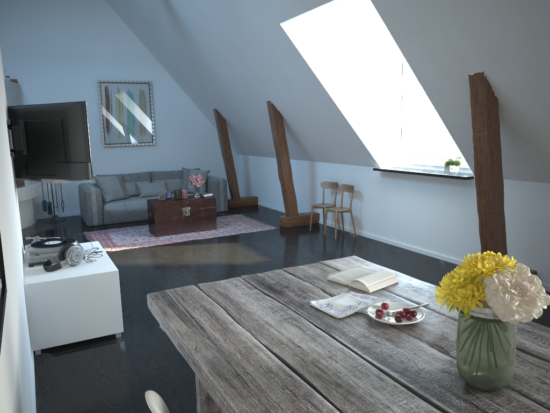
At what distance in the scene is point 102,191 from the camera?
795 cm

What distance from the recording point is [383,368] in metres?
1.39

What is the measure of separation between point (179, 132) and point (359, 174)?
14.3ft

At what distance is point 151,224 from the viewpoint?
6.92 meters

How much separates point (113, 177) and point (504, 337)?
7742mm

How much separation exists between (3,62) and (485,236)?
7.81 meters

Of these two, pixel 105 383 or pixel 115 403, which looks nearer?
pixel 115 403

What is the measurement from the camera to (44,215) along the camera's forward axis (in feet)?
27.8

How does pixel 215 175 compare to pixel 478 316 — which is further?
pixel 215 175

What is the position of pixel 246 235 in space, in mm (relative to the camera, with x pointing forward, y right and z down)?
(6687, -396, 411)

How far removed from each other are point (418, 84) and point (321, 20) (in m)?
5.45

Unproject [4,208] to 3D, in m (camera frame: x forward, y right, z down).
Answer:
(1.92, -1.09, 0.01)

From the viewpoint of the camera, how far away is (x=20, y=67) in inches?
315

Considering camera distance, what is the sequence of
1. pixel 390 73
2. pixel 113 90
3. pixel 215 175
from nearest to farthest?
pixel 390 73, pixel 113 90, pixel 215 175

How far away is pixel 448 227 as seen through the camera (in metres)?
5.14

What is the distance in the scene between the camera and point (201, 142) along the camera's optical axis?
9630 millimetres

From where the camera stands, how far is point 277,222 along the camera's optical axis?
7.53m

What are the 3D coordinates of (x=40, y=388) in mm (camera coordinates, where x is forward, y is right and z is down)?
(2820, -1388, 1076)

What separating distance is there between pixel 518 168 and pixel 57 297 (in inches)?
153

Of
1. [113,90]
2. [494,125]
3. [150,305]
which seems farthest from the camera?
[113,90]

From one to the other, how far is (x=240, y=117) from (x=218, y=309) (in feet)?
21.8

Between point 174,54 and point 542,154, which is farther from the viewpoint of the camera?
point 174,54

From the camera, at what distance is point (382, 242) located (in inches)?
241
